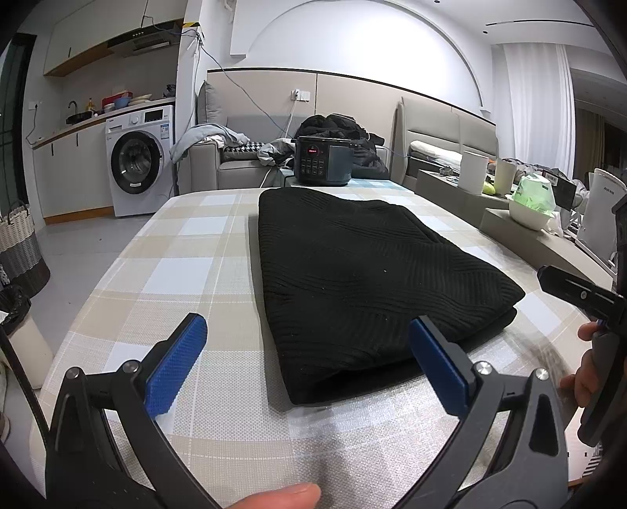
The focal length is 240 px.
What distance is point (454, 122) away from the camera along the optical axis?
2.722 m

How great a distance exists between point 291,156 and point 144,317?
5.445ft

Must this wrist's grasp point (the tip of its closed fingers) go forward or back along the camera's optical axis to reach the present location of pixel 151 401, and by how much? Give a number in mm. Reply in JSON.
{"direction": "back", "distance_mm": 76}

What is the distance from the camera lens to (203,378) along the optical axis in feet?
0.560

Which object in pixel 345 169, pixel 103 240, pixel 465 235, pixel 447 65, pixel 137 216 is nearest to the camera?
pixel 465 235

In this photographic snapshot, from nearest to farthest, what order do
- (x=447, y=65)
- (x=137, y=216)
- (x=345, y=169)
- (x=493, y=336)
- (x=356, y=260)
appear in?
(x=493, y=336), (x=356, y=260), (x=345, y=169), (x=137, y=216), (x=447, y=65)

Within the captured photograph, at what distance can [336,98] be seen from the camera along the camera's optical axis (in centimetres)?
254.6

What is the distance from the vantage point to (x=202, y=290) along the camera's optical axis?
276 mm

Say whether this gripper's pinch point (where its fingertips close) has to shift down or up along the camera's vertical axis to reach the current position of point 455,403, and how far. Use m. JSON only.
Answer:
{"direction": "down", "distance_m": 0.019}

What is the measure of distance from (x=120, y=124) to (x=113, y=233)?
96.4cm

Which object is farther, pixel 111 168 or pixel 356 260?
pixel 111 168

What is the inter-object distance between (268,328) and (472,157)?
2.961ft

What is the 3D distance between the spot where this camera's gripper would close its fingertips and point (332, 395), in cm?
8.7

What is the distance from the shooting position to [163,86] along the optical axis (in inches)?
70.92

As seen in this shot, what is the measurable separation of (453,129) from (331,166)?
9.727ft

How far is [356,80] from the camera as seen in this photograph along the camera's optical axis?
2.476m

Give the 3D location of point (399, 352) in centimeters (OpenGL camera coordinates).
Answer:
(7.4, -8.4, -17.4)

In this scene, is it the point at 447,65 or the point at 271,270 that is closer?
the point at 271,270

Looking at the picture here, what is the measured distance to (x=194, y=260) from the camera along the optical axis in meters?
0.337

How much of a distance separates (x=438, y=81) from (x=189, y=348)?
408.8 cm

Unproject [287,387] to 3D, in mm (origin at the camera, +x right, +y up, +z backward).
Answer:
(-15, -104, -160)

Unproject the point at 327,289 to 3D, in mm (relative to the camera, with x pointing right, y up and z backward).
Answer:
(21, -44, -264)

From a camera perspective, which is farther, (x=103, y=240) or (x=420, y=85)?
(x=420, y=85)

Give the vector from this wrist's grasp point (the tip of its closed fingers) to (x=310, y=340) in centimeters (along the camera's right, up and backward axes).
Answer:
(0.3, -4.0, -6.0)

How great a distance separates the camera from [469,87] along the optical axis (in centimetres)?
264.1

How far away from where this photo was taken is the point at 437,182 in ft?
3.057

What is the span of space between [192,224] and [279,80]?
8.753ft
